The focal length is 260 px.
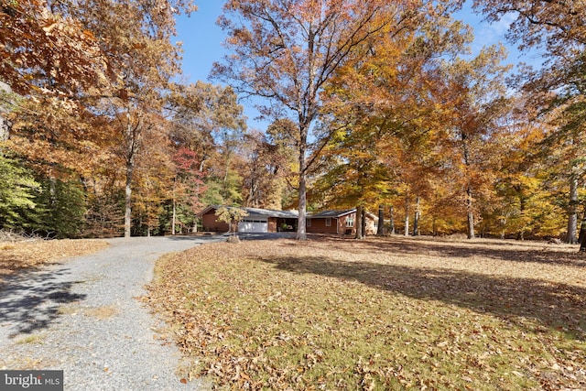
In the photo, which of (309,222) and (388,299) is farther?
(309,222)

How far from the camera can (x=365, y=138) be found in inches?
699

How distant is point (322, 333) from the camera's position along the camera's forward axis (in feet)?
14.5

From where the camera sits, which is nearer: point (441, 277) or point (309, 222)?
point (441, 277)

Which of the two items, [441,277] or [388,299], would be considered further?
[441,277]

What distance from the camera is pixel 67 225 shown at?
1891 cm

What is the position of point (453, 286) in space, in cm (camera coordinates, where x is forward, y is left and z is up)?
(709, -430, -243)

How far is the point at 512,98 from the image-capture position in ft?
67.5

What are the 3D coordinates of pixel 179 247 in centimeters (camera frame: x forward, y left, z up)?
(1417, 610, -279)

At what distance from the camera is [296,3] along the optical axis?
49.6 ft

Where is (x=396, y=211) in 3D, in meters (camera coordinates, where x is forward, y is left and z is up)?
(33.16, -13.01, -2.06)

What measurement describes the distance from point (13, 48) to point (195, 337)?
5.62 meters

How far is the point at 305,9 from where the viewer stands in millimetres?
15172

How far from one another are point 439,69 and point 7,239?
28.8 m

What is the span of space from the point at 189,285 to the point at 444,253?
12.2m

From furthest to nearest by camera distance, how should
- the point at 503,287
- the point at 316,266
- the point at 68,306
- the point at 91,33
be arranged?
the point at 316,266, the point at 503,287, the point at 68,306, the point at 91,33

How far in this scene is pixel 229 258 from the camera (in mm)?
10656

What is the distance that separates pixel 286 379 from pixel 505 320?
4198 mm

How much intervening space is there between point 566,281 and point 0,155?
70.5ft

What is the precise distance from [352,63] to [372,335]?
17885 mm

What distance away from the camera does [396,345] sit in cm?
401

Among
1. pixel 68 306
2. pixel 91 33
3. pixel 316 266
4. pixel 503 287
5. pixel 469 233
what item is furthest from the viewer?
pixel 469 233

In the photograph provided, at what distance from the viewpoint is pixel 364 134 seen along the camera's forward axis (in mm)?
17812
